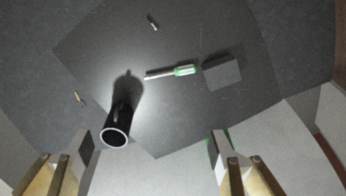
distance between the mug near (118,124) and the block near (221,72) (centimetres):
25
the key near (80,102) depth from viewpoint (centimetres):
46
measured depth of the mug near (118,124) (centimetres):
40
